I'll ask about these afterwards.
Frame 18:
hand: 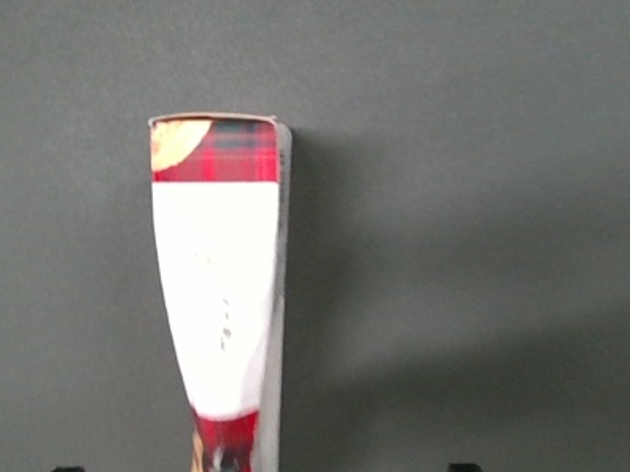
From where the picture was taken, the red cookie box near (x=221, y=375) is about 18.1 centimeters away.
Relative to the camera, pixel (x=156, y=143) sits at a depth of 17.9 centimeters.
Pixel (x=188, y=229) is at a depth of 17.5 centimeters.
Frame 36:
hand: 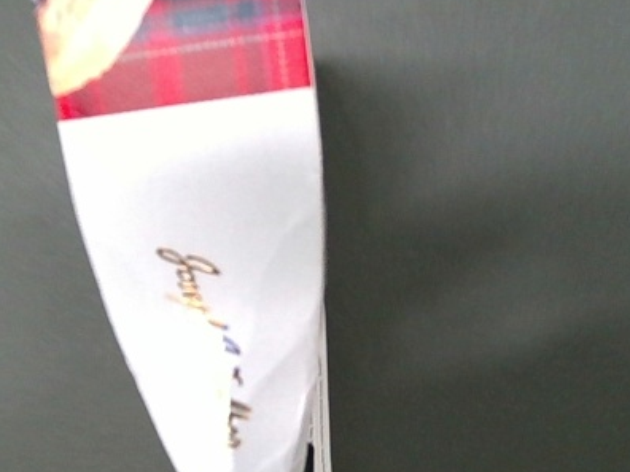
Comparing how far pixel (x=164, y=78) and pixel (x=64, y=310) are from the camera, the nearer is pixel (x=164, y=78).
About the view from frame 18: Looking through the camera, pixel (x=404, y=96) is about 25.8 centimeters away.
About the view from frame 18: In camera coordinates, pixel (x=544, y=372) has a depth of 26.7 centimeters.
